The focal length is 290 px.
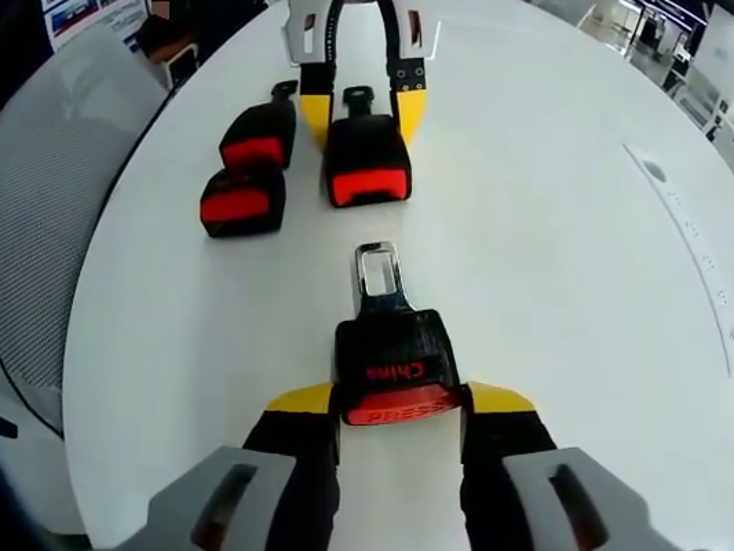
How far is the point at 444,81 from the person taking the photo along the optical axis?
0.856 feet

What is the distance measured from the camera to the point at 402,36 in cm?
14.2

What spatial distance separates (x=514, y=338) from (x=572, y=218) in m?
0.110

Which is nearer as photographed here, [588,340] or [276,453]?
[276,453]

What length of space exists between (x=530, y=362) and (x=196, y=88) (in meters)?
0.492

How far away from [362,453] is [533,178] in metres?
0.218

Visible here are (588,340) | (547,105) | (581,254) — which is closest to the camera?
(588,340)

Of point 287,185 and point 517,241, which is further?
point 287,185

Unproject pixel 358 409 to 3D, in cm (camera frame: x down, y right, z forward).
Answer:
(5.3, -0.4, 10.8)

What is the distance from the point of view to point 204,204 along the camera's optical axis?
15.4cm

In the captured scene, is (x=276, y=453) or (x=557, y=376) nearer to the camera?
(x=276, y=453)

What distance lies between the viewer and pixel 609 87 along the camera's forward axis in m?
0.301

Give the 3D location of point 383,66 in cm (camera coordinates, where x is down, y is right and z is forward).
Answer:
(-24.4, 1.5, 28.0)

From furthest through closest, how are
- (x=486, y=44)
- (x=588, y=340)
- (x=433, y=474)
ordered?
1. (x=486, y=44)
2. (x=588, y=340)
3. (x=433, y=474)

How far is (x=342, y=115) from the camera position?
22.9 cm

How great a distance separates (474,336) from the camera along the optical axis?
0.140m

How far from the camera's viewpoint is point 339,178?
160 millimetres

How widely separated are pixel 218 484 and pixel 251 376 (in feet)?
0.292

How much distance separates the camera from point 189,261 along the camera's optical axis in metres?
0.169

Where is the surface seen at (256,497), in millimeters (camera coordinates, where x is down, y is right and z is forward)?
(50, -26, 48)

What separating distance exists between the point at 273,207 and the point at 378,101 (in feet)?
0.526

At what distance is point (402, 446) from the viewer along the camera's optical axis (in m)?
0.117

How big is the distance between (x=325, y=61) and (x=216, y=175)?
0.332 ft
